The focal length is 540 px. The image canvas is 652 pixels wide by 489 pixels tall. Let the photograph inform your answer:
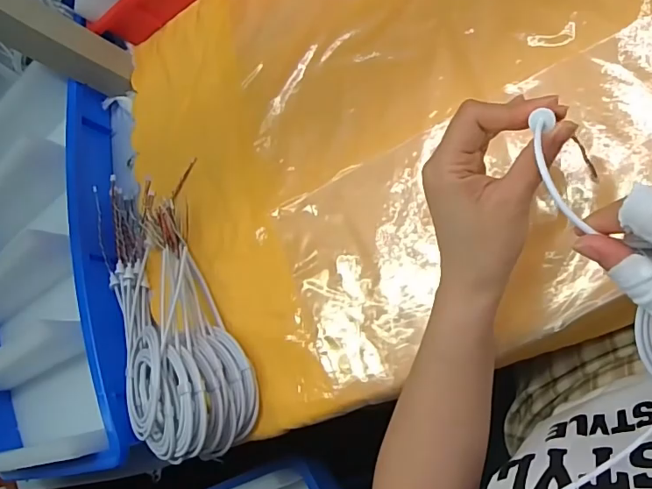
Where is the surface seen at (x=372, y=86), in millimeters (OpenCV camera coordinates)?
(36, -132, 443)

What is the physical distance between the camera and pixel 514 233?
0.282 m

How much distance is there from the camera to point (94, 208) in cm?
53.1

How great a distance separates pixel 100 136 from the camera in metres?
0.596

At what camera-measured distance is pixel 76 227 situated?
0.519 m

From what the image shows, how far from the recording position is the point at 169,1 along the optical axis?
0.568 metres

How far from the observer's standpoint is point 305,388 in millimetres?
447

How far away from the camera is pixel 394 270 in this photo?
0.420 m

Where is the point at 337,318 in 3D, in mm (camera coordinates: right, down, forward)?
(8, 59, 439)

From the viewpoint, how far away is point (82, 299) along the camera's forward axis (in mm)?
506

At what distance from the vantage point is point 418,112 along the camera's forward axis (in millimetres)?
421
